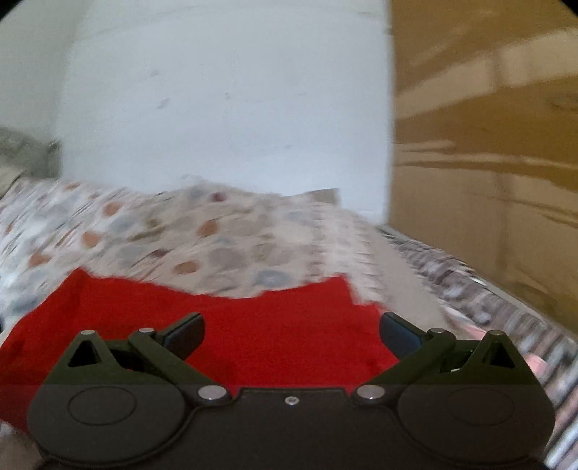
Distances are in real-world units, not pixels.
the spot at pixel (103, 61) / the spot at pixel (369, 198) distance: 210.2 centimeters.
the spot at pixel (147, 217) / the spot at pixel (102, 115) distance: 139.5 centimeters.
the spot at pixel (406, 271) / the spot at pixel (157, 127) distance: 156.9 centimeters.
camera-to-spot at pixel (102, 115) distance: 130.9 centimeters.
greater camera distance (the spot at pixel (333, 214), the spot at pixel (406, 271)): The spot at pixel (333, 214).
